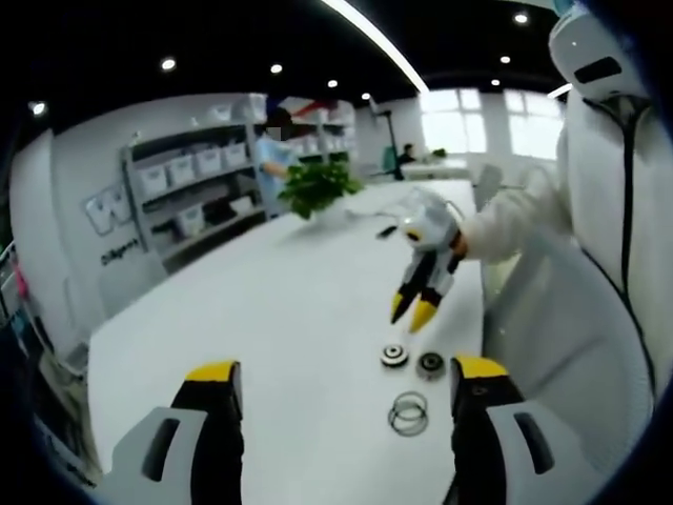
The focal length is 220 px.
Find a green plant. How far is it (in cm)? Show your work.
Pixel: (313, 184)
Endpoints: (285, 200), (345, 167)
Span in pixels = √((345 − 285)² + (200 − 167)²) = 68 px
Physical span ≈ 27.9 cm
Depth = focal length × physical span / span in pixels = 220 × 27.9 / 68 = 90.3 cm
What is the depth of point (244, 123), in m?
2.026
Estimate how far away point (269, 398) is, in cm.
27.5
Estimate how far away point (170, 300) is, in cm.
61.9
